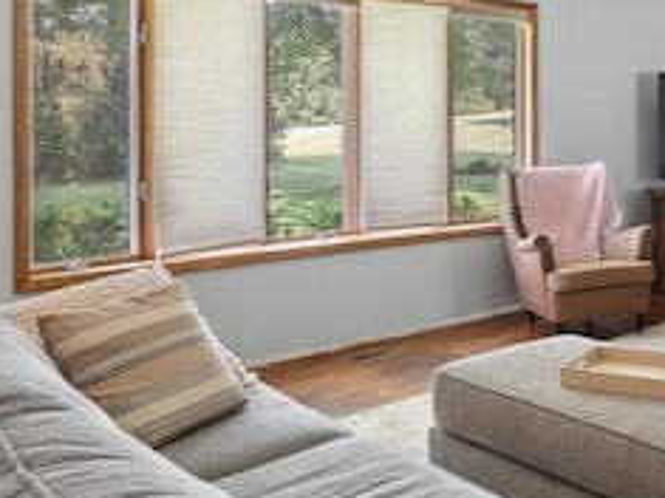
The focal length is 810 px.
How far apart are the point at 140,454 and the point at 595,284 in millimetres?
3666

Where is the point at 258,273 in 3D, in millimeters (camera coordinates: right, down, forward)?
(-320, 100, 4300)

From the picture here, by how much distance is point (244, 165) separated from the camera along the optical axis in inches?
171

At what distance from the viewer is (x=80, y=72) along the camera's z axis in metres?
3.91

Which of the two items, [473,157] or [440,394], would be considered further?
[473,157]

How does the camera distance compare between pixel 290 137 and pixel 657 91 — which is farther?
pixel 657 91

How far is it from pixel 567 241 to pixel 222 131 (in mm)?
2077

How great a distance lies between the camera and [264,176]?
442 cm

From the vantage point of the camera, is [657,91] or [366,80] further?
[657,91]

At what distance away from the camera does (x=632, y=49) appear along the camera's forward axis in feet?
18.2

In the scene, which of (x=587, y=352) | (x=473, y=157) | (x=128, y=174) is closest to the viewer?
(x=587, y=352)

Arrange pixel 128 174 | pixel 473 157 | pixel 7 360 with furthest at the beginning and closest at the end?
pixel 473 157 → pixel 128 174 → pixel 7 360

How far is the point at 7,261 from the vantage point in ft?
12.4

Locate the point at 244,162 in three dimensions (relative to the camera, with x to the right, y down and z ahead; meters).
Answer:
(-0.41, -0.45, 4.35)

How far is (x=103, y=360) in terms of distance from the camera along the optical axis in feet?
7.08

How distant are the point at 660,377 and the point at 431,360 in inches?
87.4

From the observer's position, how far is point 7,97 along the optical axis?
3.67 m

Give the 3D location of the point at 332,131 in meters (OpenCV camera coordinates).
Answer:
(0.02, -0.66, 4.61)

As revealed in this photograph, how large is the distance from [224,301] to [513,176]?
5.65 feet

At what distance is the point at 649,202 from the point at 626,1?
5.06 feet

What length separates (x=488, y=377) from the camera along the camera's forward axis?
2.30 metres

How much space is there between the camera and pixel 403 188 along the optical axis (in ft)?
15.7

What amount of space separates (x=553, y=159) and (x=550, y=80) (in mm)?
534
